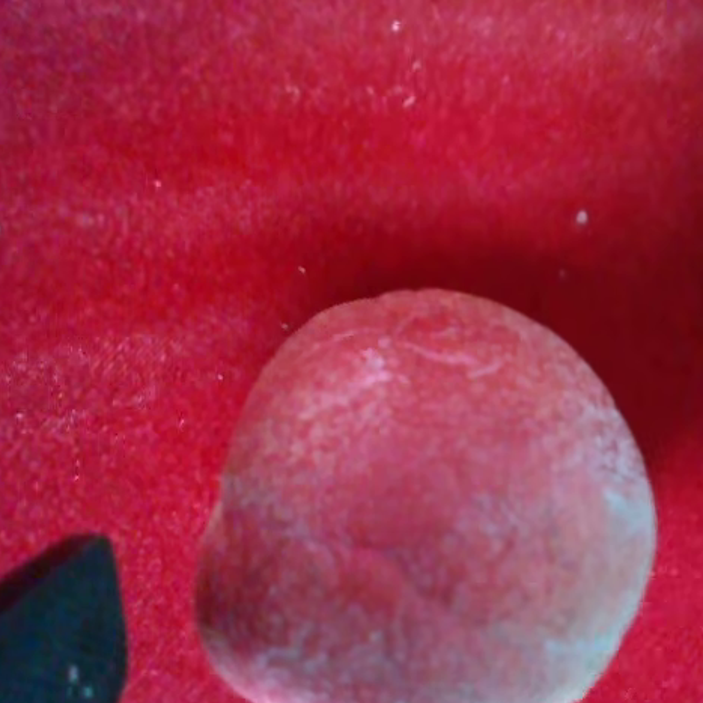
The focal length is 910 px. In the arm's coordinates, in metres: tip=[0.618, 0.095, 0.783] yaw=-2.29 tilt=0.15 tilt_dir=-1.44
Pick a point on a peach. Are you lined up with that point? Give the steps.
Peach: at (429, 542)
Spot straight below the gripper: (507, 589)
Error right in the picture ~ -0.011 m
Error up in the picture ~ 0.011 m
Picture right, in the arm's axes = (cos(yaw), sin(yaw)) = (cos(-2.29), sin(-2.29)) = (-0.659, -0.752)
Picture up, in the arm's axes = (-sin(yaw), cos(yaw)) = (0.752, -0.659)
Move = error right * picture right + error up * picture up = -0.011 * (-0.659, -0.752) + 0.011 * (0.752, -0.659) = (0.016, 0.001) m
New position = tip + move = (0.618, 0.095) + (0.016, 0.001) = (0.634, 0.096) m
Distance to move = sqrt(0.016**2 + 0.001**2) = 0.016 m
Lined up (within 0.02 m)? 0.016 < 0.02, so yes
